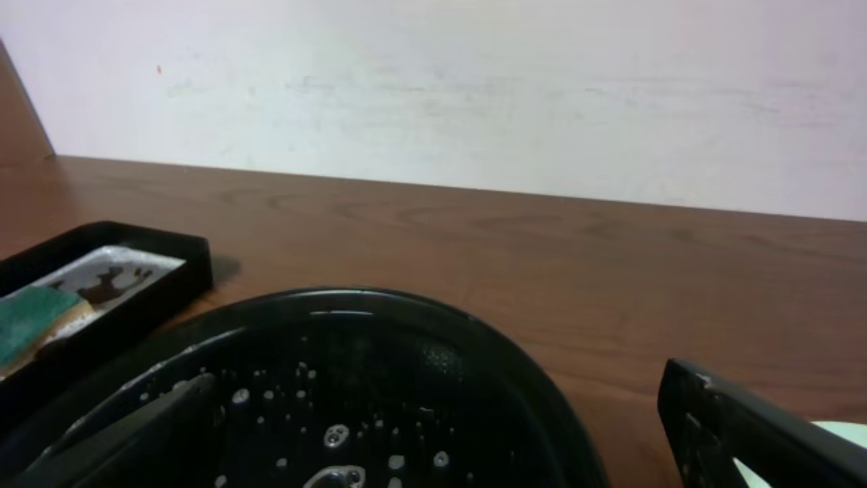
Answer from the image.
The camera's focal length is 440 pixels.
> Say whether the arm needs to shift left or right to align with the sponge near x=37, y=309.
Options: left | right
left
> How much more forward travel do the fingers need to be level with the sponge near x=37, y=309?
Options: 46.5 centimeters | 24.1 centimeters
24.1 centimeters
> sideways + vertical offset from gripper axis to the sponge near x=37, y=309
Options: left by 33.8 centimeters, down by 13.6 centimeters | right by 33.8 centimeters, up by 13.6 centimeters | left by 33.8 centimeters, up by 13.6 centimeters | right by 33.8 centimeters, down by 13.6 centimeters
left by 33.8 centimeters, down by 13.6 centimeters
